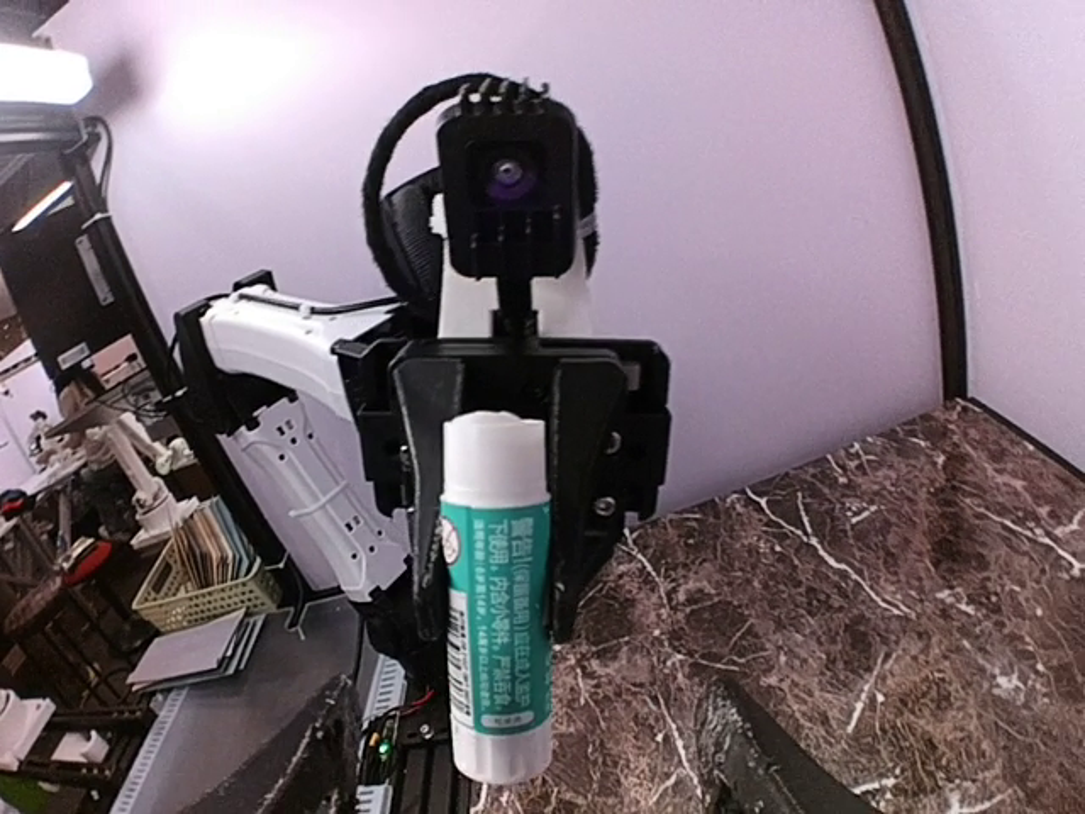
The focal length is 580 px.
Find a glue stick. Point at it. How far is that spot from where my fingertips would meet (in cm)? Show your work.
Where the fingertips would meet: pixel (528, 702), depth ~ 9.4 cm
Glue stick: pixel (495, 501), depth ~ 11.2 cm
Forward = object depth - fingertip depth = 11.2 - 9.4 = 1.8 cm
Right of the fingertips ~ -0.6 cm
Down from the fingertips ~ -3.4 cm
Straight-line distance = sqrt(forward**2 + right**2 + down**2) = sqrt(1.8**2 + (-0.6)**2 + (-3.4)**2) = 3.9 cm
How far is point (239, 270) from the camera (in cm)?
61.8
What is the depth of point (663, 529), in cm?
68.0
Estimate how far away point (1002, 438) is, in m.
0.549
